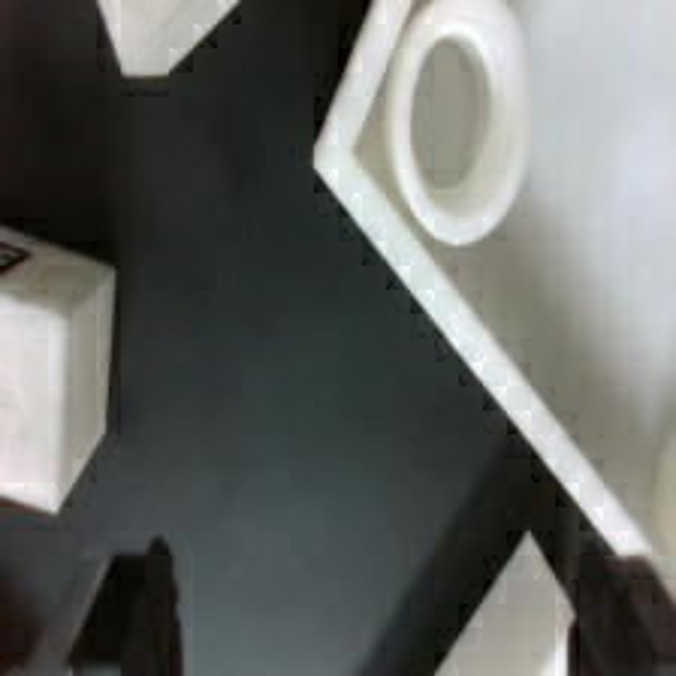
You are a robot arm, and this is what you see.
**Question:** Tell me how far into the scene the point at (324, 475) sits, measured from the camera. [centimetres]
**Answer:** 15.5 centimetres

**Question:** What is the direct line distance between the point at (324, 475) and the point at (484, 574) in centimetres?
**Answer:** 5.9 centimetres

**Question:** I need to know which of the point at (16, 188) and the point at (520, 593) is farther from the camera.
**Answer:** The point at (520, 593)

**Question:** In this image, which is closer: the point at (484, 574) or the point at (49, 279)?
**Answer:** The point at (49, 279)

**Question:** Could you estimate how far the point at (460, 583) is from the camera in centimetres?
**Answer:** 16.4 centimetres

